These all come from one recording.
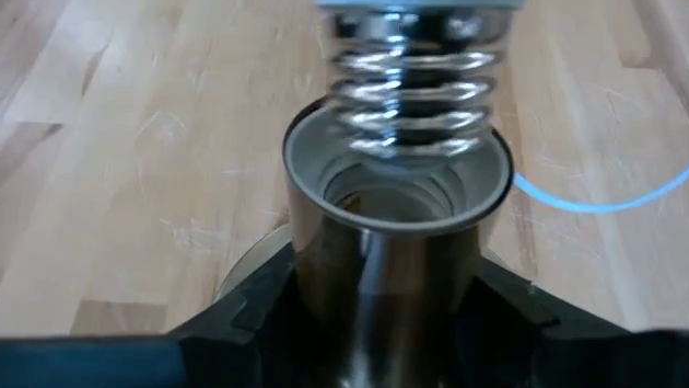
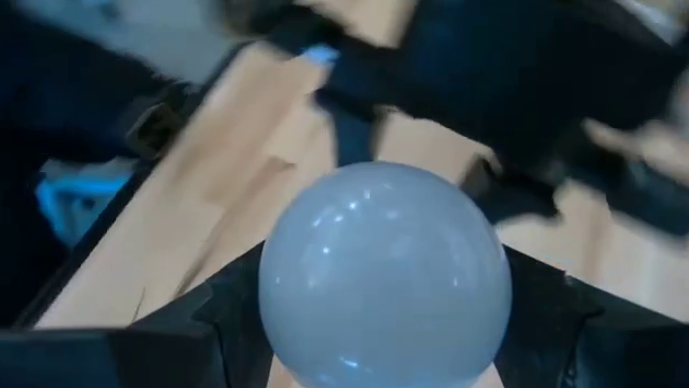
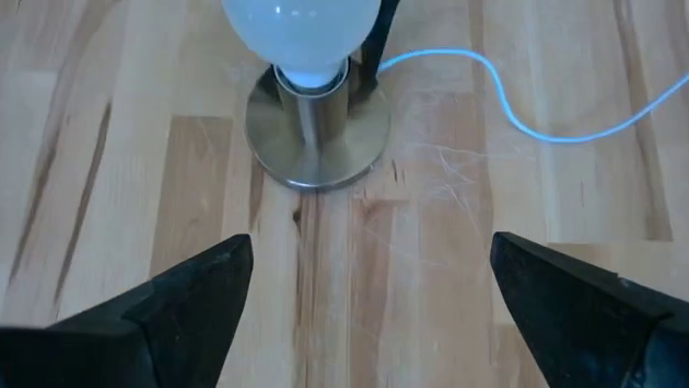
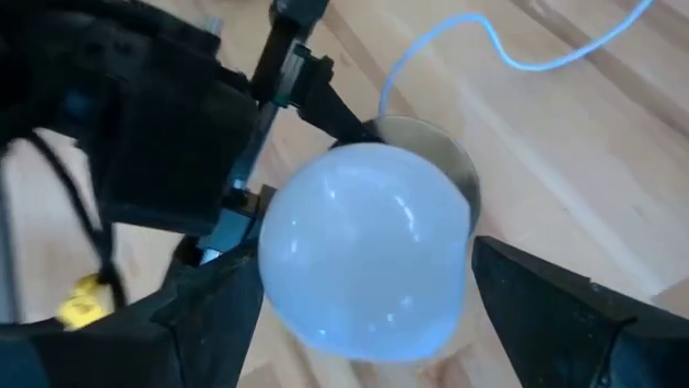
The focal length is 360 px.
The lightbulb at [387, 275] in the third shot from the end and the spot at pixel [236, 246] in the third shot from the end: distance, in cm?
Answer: The distance is about 28.3 centimetres.
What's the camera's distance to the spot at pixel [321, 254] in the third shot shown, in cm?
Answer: I'd estimate 23.6 centimetres.
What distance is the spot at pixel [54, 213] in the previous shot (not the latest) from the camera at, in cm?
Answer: Close to 23.7 centimetres.
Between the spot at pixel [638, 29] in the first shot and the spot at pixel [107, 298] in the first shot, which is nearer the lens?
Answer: The spot at pixel [107, 298] in the first shot.
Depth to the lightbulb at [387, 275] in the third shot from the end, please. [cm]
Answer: I'd say 7.0 centimetres.
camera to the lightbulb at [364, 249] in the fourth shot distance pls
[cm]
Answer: Depth: 8.9 centimetres.
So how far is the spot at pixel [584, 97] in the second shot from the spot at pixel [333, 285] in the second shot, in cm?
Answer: 6.5 centimetres
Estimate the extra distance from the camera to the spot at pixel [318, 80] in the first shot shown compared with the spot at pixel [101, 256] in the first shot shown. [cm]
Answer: Estimated 4.4 centimetres.
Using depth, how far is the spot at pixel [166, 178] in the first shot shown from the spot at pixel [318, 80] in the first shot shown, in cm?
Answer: Roughly 10.7 centimetres.
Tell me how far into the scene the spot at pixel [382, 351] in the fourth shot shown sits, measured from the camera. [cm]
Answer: Maybe 9.1 centimetres.
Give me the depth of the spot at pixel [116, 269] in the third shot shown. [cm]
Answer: It's roughly 23.0 centimetres from the lens.
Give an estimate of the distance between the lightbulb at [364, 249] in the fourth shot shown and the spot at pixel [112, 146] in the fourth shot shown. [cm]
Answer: I'd say 7.3 centimetres.
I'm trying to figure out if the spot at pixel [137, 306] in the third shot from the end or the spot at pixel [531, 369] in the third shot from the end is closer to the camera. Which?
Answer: That's the spot at pixel [531, 369] in the third shot from the end.
